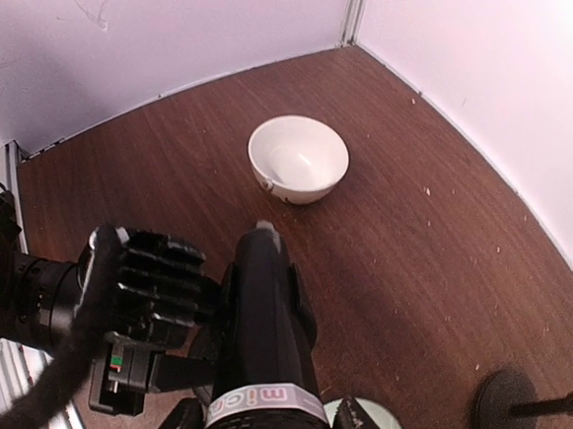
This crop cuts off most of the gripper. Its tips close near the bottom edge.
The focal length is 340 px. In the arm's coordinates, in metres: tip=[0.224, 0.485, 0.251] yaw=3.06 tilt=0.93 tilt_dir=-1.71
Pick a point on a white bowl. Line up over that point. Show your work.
White bowl: pixel (300, 158)
Going straight down, the gripper lands at: (267, 413)
Gap right in the picture ~ 0.061 m
Gap up in the picture ~ 0.293 m
Picture right, in the arm's axes = (cos(yaw), sin(yaw)) = (cos(3.06), sin(3.06)) = (-0.997, 0.082)
Picture up, in the arm's axes = (-sin(yaw), cos(yaw)) = (-0.082, -0.997)
Move = gap right * picture right + gap up * picture up = 0.061 * (-0.997, 0.082) + 0.293 * (-0.082, -0.997) = (-0.085, -0.287) m
New position = tip + move = (0.224, 0.485) + (-0.085, -0.287) = (0.139, 0.198) m
Length of the move = sqrt((-0.085)**2 + (-0.287)**2) = 0.299 m
Lined up before moving (within 0.02 m)? 0.299 >= 0.02, so no
